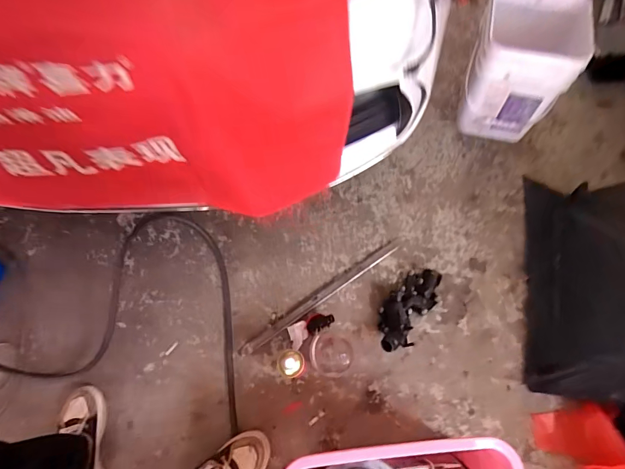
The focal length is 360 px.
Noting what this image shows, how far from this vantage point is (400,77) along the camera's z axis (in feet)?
2.175

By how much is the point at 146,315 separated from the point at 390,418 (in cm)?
75.4

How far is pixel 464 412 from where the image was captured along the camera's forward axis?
0.930m

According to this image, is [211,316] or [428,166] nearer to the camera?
[211,316]

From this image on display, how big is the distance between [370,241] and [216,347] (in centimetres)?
55.0

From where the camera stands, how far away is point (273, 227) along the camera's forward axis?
3.847ft

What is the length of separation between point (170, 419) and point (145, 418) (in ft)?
0.222

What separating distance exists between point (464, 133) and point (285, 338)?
3.041 ft

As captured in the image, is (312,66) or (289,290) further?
(289,290)

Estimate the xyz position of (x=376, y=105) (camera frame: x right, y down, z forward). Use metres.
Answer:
(0.141, -0.282, 0.778)

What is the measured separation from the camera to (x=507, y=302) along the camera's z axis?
3.354ft

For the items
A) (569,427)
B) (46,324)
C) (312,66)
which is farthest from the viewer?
(46,324)

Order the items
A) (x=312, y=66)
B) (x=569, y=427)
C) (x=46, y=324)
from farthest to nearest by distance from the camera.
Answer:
(x=46, y=324), (x=569, y=427), (x=312, y=66)

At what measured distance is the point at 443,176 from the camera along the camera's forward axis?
1.201 m

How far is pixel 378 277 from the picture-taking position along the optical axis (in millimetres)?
1079

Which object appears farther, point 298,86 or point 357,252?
point 357,252

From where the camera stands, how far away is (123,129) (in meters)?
0.617

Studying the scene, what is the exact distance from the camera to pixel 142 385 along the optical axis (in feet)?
3.447

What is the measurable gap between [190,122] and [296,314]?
61.6 cm

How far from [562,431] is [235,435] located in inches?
33.30

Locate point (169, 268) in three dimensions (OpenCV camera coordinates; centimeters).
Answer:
(-43.1, 10.3, 115.7)

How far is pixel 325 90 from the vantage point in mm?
639

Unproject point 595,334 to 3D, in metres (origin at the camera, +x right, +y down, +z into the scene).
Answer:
(0.713, 0.252, 0.843)
